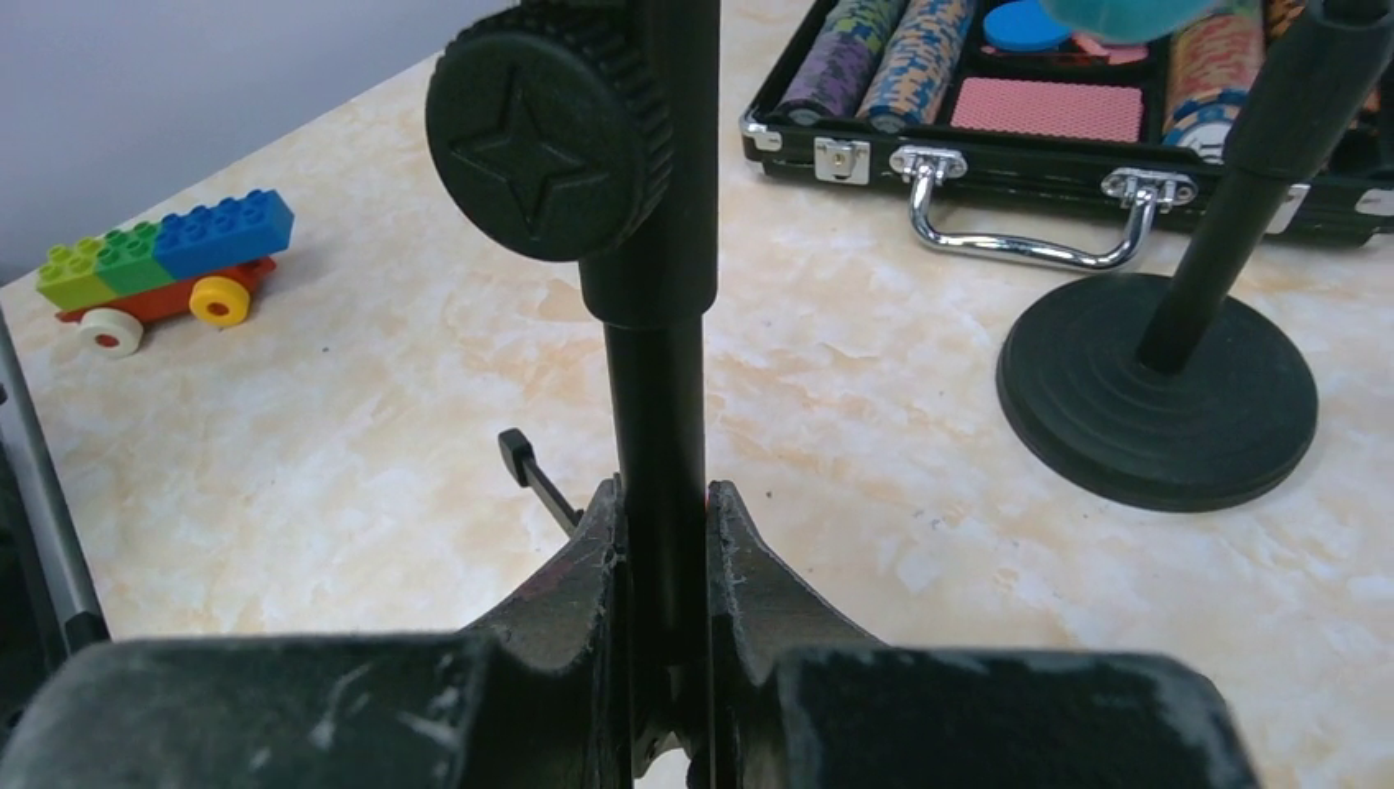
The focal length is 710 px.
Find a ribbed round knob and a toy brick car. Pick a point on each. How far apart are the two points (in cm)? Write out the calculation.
Ribbed round knob: pixel (549, 132), depth ≈ 7.3 cm
Toy brick car: pixel (152, 272), depth ≈ 37.8 cm
Offset across the image ≈ 28.1 cm
Depth offset = 37.8 - 7.3 = 30.5 cm
Straight-line distance = √(offset across the image² + depth offset²) = √(28.1² + 30.5²) = 41.5 cm
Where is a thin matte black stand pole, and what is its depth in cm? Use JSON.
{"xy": [1159, 403], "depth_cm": 25.9}
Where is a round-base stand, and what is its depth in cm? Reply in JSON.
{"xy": [1182, 442], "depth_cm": 25.1}
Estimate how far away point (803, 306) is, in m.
0.34
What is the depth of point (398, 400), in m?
0.35
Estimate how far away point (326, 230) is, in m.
0.44
